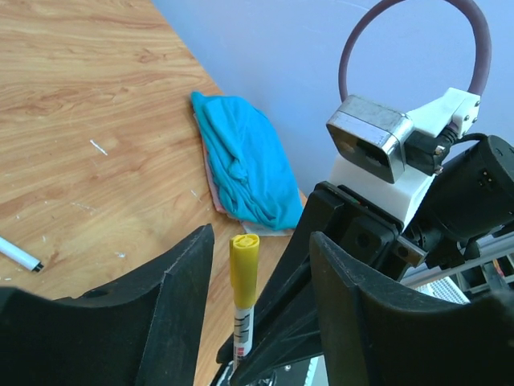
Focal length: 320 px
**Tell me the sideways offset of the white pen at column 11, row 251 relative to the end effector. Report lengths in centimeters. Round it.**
Left: 21 cm.

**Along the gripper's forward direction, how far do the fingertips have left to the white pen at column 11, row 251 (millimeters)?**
47 mm.

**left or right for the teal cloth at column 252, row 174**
Left.

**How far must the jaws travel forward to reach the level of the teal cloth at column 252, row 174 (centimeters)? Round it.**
31 cm.

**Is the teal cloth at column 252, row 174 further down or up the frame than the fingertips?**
Up.

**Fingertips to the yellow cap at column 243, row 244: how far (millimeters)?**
17 mm.

